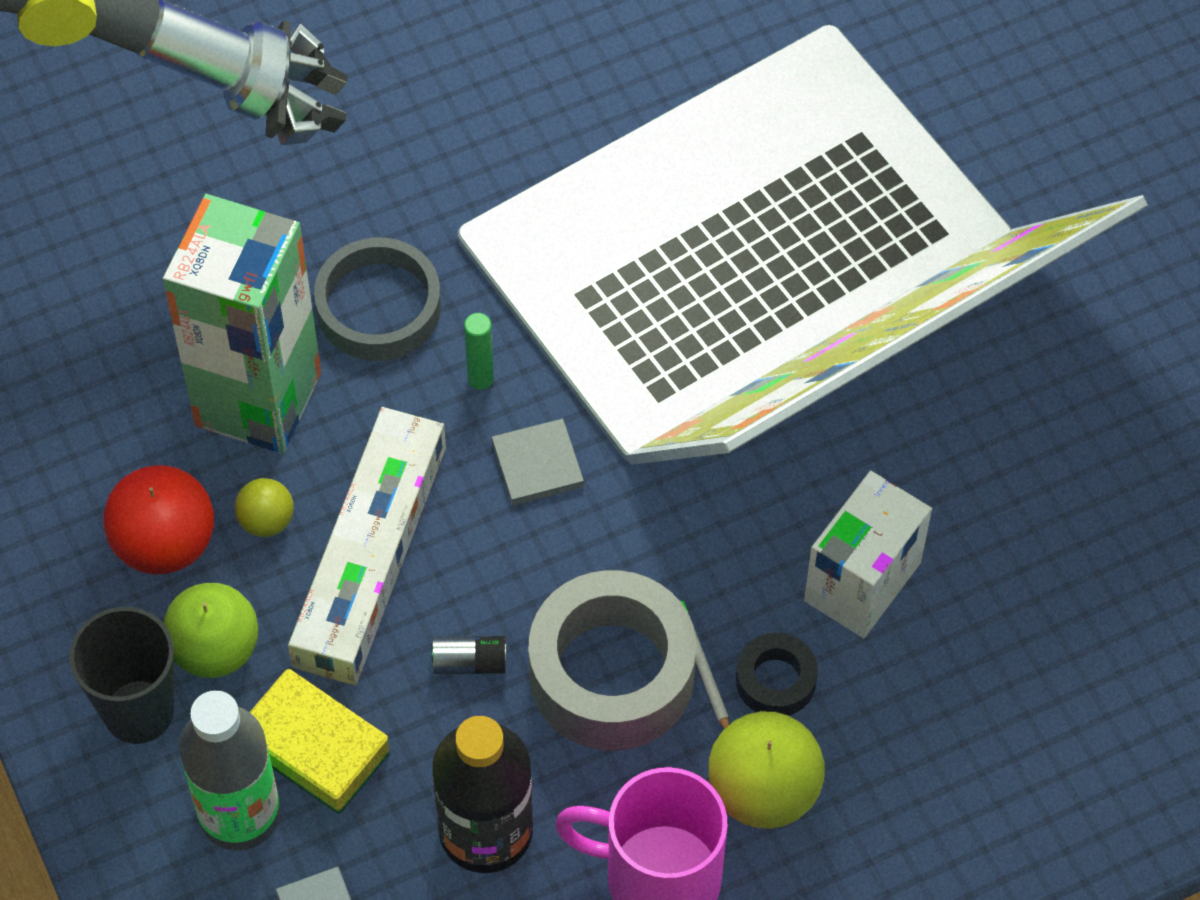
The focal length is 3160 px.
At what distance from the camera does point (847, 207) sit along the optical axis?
2.370 metres

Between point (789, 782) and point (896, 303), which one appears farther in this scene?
point (896, 303)

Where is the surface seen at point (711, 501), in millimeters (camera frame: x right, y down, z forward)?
(80, 37, 2263)

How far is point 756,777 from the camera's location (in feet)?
6.845

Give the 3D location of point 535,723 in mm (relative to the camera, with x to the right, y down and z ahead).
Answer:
(-44, 189, 2178)

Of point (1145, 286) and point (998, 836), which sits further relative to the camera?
point (1145, 286)

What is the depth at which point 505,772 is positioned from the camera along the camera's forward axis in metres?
2.024

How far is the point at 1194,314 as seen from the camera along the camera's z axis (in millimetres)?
2341

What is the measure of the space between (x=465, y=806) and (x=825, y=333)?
495 mm

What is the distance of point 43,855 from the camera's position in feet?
6.987

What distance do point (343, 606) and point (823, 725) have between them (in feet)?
1.119

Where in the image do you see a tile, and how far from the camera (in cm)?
(537,462), 226.6 cm

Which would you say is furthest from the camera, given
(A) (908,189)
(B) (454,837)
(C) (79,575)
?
(A) (908,189)

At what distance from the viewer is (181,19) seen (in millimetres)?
2159

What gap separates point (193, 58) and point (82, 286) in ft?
0.843

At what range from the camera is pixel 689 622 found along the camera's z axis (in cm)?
216.3

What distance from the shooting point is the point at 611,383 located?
229.6 centimetres

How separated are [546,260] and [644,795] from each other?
1.506 ft
